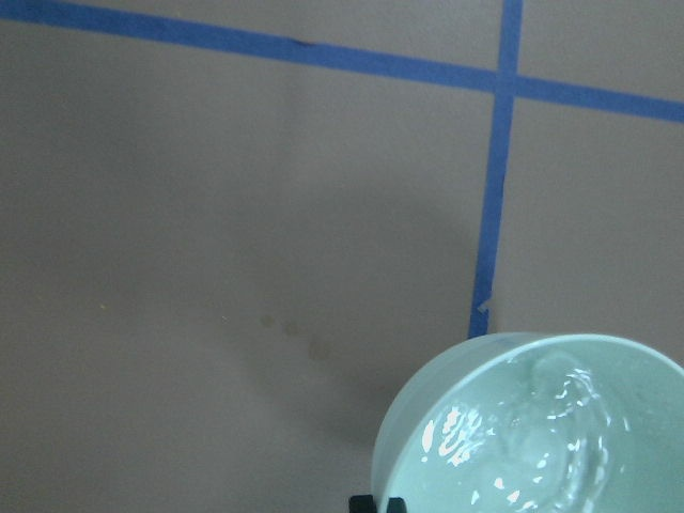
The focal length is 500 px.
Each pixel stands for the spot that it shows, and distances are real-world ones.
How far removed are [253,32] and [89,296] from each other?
0.420 feet

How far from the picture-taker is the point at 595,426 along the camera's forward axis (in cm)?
20.5

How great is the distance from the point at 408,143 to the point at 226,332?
113mm

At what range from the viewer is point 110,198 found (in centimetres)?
20.3

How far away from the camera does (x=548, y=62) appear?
0.719ft

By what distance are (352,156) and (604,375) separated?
137mm

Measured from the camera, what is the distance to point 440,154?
0.708 feet

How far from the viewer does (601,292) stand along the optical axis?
9.22 inches

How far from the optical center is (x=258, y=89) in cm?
20.4

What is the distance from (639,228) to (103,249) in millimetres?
239

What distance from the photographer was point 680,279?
234 mm

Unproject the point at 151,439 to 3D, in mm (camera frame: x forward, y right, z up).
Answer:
(212, -82, -78)

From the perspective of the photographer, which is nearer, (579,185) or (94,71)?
(94,71)

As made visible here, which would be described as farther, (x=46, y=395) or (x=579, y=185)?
(x=579, y=185)

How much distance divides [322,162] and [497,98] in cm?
8.3

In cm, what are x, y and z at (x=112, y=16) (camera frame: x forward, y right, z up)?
(19.6, -9.1, 9.6)

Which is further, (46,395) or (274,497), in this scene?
(274,497)

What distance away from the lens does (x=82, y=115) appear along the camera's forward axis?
0.650 ft

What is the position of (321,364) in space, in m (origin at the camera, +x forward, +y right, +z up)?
(0.221, -0.009, -0.047)

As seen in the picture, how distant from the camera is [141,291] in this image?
0.683 feet

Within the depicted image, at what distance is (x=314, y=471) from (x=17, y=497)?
0.124m
